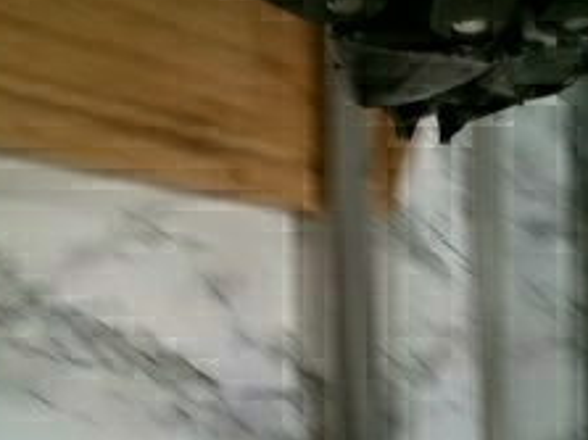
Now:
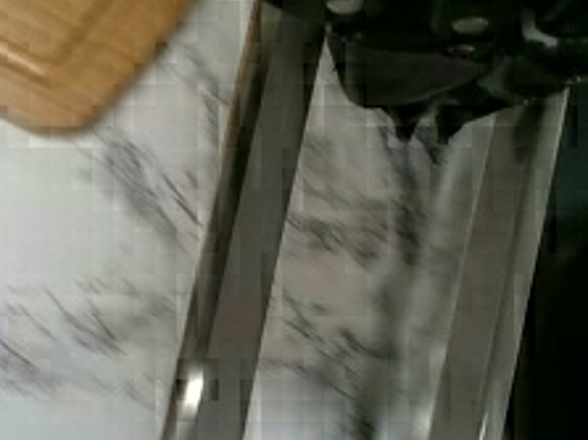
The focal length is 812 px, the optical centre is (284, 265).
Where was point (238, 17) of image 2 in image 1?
hidden
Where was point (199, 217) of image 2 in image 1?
[461, 252]
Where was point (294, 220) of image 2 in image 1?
[513, 222]
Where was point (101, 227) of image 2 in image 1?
[400, 282]
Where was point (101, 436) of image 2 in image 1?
out of view
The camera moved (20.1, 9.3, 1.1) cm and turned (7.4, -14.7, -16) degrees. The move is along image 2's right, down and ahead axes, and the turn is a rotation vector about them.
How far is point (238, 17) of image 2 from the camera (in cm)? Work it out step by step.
Match in image 1: hidden, so can't triangulate
Depth ≈ 34.1 cm
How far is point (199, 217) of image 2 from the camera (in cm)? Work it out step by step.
Match in image 1: (461, 252)
Lens distortion: small
Corrected for the turn = (461, 252) rotated by (-7.4, 14.7, 16) degrees = (679, 446)
Shift in x = 679 − 199 = 480 px
Pixels from centre = 679 − 284 = 395 px
Depth = (focal length × move right − pixels from centre × move ahead) ÷ shift = (812 × 20.1 − 395 × 1.1) ÷ 480 = (16321.2 − 434.5) ÷ 480 = 15886.7 ÷ 480 = 33.1 cm
